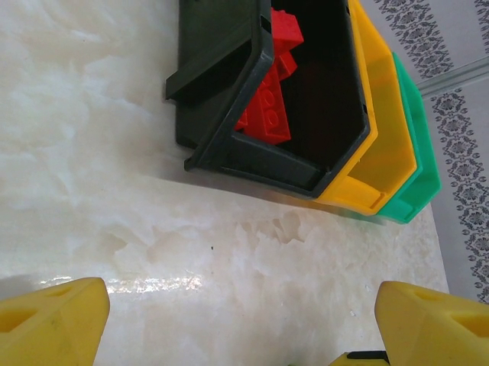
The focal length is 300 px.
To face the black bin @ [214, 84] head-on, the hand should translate 1.5 cm left and 5.0 cm up.
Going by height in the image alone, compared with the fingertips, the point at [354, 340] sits lower.
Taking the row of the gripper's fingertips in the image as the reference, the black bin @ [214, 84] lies above it.
